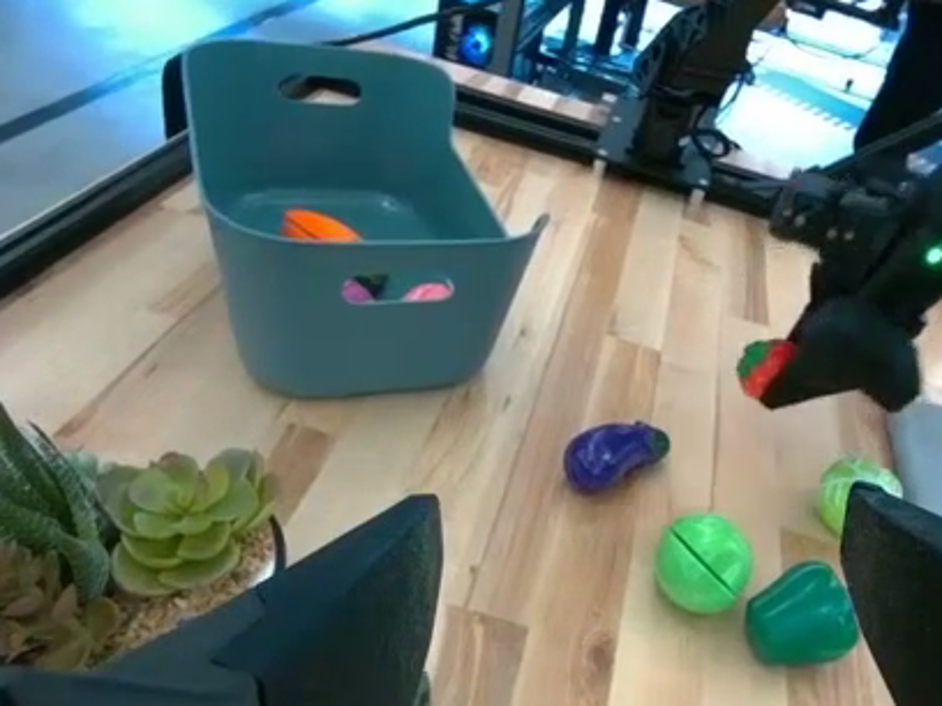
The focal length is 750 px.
**Question:** Suppose you set the purple eggplant toy at x=619, y=446 and the teal tupperware bin at x=354, y=162 one over the other. Which one could fully conceal the other beneath it, the purple eggplant toy at x=619, y=446 or the teal tupperware bin at x=354, y=162?
**Answer:** The teal tupperware bin.

**Question:** Counting the purple eggplant toy at x=619, y=446 and the dark green toy pepper at x=800, y=612, how many lie further right in the image than the dark green toy pepper at x=800, y=612: one or none?
**Answer:** None.

**Question:** To drag a cursor across this photo from the purple eggplant toy at x=619, y=446 to the dark green toy pepper at x=800, y=612, which way would you move the mouse, left or right?
**Answer:** Right.

**Question:** Is a small cleared corner of the counter enough for the purple eggplant toy at x=619, y=446 if it's enough for the teal tupperware bin at x=354, y=162?
**Answer:** Yes.

**Question:** Would the round lime-green toy at x=703, y=561 mostly fit inside a crop of the image's left half?
**Answer:** No.

